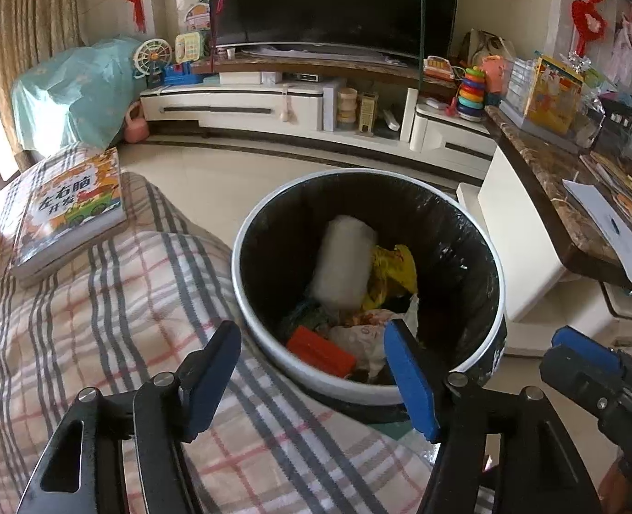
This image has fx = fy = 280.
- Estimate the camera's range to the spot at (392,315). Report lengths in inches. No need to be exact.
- 9in.
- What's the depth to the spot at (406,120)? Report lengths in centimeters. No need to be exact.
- It's roughly 111cm from the lens.
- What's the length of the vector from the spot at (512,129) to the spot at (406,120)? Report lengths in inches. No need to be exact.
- I get 24in.
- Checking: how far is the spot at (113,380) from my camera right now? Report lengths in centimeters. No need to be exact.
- About 14cm.
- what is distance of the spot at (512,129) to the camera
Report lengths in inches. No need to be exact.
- Approximately 23in.
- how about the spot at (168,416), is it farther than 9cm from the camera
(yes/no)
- No.
